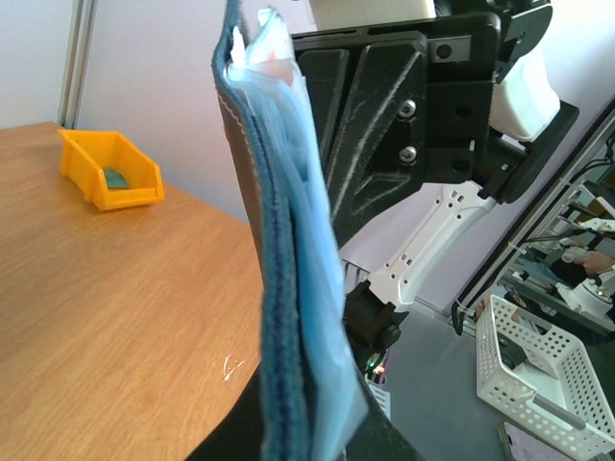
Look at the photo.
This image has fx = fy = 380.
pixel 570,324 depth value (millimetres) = 1232
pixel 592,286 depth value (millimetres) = 1232
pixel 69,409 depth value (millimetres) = 382
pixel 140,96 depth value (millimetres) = 827
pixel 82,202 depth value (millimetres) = 660
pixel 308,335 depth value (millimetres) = 66
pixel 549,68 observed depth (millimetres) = 648
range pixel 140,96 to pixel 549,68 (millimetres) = 808
